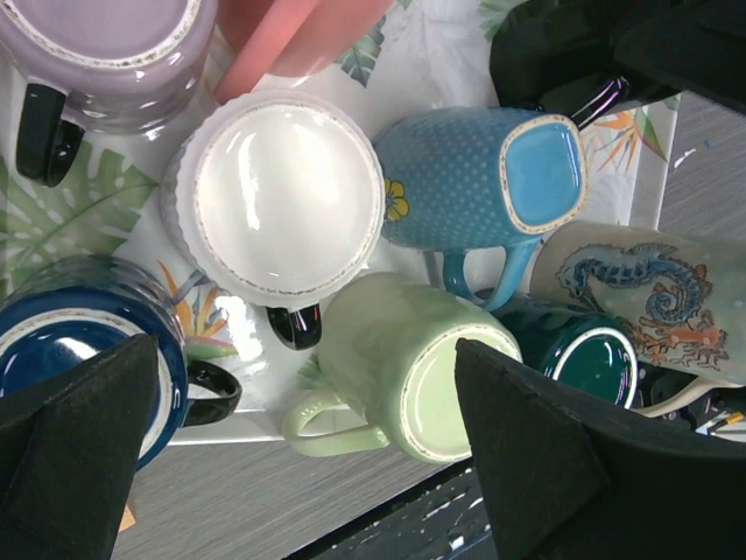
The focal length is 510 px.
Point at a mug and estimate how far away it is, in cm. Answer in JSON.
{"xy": [483, 166], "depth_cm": 21.9}
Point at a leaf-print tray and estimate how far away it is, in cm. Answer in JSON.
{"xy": [410, 70], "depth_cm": 30.6}
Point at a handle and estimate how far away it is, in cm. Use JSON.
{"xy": [50, 137], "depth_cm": 19.1}
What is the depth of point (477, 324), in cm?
24.0
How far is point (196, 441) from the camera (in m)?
0.281
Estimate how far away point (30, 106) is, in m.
0.183
